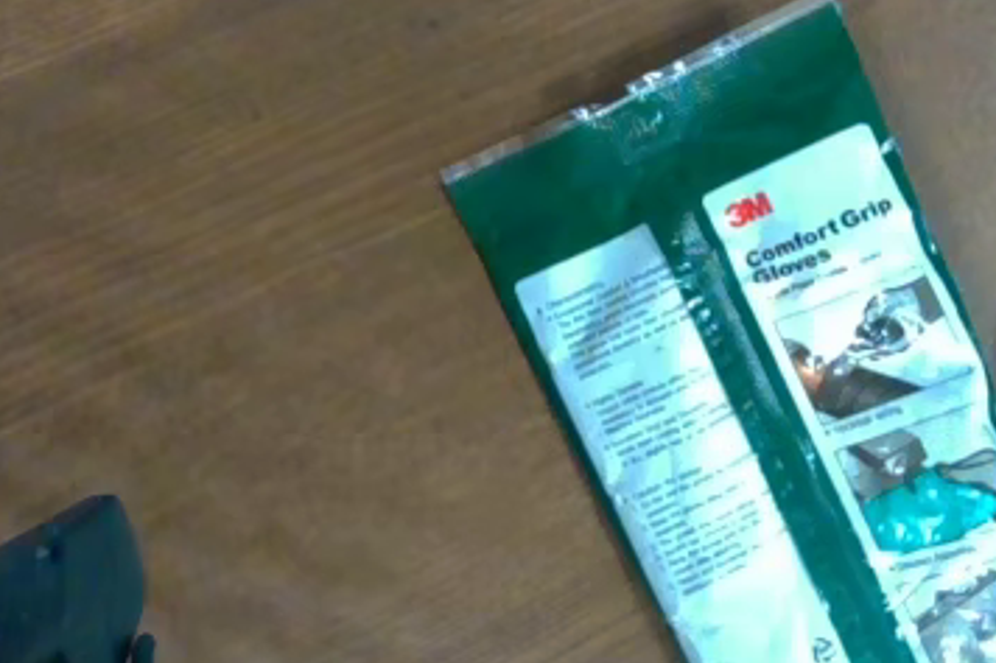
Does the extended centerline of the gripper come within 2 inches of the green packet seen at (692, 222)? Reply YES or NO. NO
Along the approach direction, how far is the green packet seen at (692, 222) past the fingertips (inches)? roughly 7.9 inches
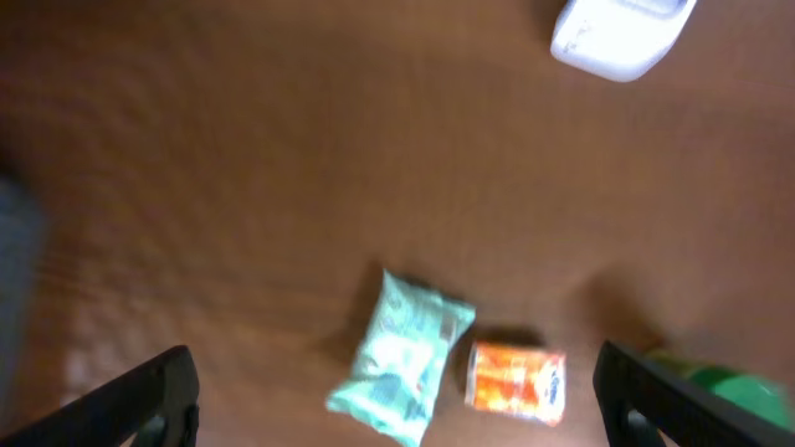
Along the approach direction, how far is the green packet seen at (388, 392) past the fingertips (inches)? roughly 6.3 inches
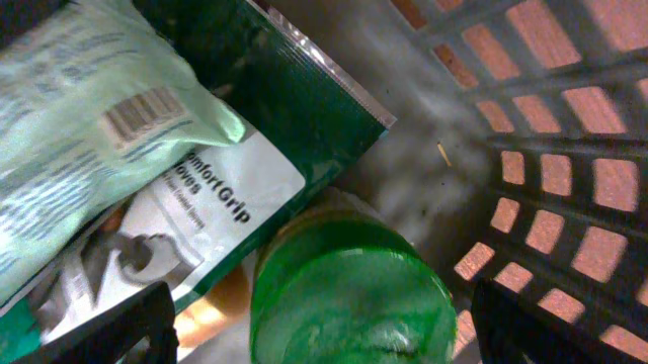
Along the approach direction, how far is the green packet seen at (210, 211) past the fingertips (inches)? roughly 1.6 inches
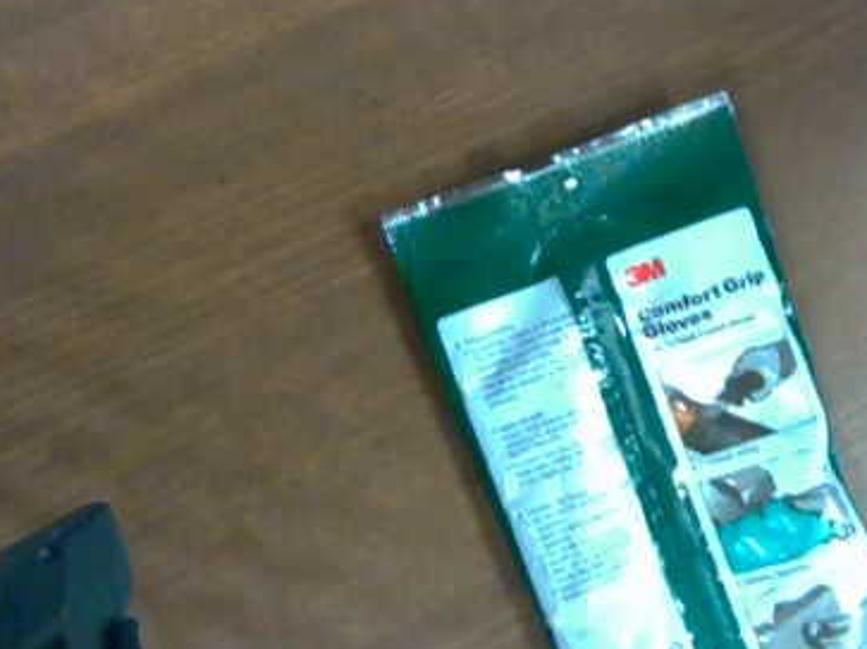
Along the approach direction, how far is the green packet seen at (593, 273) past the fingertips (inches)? roughly 7.9 inches
